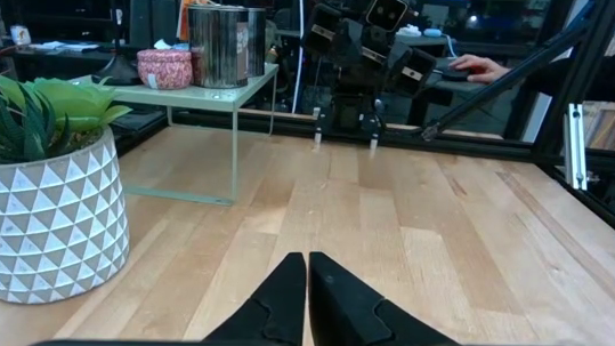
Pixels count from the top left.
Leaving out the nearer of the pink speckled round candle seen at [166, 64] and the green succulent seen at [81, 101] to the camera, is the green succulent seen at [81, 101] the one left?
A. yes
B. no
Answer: B
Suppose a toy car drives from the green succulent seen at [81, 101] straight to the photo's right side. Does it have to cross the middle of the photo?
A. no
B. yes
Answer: B
